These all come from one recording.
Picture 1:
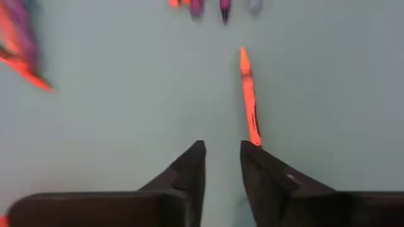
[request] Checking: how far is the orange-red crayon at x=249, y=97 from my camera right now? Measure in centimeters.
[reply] Approx. 16.5 centimeters.
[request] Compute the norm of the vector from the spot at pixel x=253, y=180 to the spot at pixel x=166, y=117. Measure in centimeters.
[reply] Approx. 11.1 centimeters.
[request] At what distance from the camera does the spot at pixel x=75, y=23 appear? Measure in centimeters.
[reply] Approx. 18.1 centimeters.
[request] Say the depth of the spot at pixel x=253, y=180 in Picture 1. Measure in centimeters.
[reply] Approx. 8.4 centimeters.
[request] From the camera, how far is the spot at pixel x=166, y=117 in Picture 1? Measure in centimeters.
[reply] Approx. 17.8 centimeters.
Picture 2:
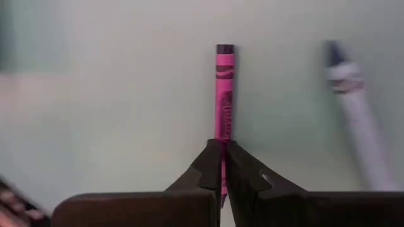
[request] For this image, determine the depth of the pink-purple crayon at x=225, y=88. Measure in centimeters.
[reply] Approx. 9.3 centimeters.
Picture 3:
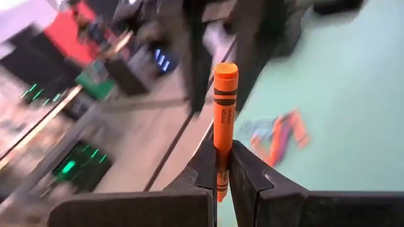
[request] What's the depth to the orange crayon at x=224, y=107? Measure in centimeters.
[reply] Approx. 8.1 centimeters.
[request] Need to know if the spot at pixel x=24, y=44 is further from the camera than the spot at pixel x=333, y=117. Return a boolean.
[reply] True
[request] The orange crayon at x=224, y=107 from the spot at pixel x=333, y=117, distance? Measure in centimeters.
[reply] Approx. 32.7 centimeters.
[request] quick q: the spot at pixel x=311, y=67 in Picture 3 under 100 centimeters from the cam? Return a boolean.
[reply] True
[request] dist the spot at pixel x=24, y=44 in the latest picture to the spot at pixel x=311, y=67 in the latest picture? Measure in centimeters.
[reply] Approx. 315.5 centimeters.
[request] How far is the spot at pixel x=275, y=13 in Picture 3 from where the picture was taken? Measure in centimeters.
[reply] Approx. 13.4 centimeters.
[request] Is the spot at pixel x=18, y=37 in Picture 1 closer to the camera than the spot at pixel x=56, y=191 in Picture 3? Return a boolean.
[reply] True
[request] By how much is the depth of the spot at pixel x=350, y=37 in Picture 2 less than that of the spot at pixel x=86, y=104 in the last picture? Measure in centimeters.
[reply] 259.1 centimeters.
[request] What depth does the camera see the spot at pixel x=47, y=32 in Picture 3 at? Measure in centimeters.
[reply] Approx. 257.8 centimeters.
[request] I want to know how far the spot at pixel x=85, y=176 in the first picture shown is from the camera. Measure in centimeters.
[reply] Approx. 19.7 centimeters.
